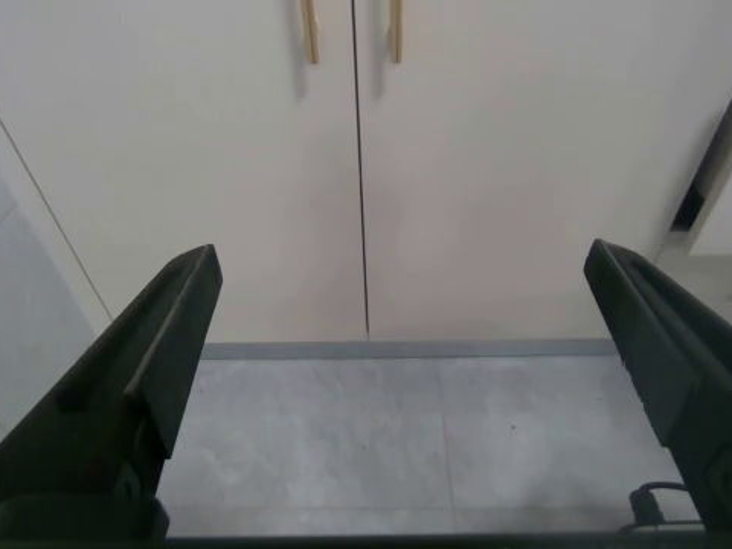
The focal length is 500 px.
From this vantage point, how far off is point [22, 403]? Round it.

63 centimeters

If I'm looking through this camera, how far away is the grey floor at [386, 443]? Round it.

80 centimeters

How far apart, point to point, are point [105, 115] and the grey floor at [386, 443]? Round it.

60 centimeters

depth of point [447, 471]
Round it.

75 centimeters

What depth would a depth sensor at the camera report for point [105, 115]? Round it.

52 centimeters

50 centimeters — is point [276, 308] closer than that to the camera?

No

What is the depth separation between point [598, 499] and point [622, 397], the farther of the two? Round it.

11 centimeters

